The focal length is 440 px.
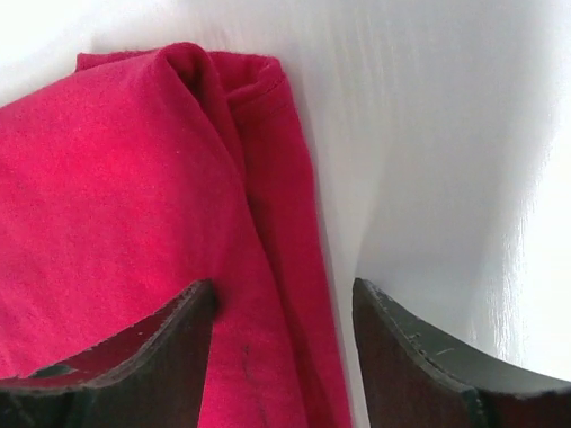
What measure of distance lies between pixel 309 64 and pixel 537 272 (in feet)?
0.314

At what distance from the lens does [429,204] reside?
13.8 centimetres

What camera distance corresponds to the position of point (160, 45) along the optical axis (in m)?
0.169

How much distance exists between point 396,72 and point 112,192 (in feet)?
0.372

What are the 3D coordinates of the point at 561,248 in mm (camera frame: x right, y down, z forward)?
(79, 10, 125)

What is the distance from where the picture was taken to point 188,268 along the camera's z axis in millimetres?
163

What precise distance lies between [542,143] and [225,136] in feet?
0.307

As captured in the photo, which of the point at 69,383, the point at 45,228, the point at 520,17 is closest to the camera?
the point at 69,383

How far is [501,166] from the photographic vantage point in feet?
0.417

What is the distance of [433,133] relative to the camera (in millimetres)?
133

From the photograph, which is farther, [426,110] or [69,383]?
[426,110]

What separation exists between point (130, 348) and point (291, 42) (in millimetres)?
108

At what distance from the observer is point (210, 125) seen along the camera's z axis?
144 mm

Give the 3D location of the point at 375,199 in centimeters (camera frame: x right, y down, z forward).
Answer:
(3.0, -0.5, 14.6)

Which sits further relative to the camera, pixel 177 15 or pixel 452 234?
pixel 177 15

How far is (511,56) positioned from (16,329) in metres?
0.253

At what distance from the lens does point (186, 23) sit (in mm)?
161

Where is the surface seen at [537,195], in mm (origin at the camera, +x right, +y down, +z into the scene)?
(72, -5, 125)

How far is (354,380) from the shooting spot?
0.162m

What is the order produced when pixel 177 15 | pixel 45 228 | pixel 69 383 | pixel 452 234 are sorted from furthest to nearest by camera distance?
pixel 45 228
pixel 177 15
pixel 452 234
pixel 69 383

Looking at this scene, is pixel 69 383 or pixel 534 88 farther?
pixel 534 88

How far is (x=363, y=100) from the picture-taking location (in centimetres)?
14.0

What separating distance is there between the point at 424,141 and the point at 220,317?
0.088 meters
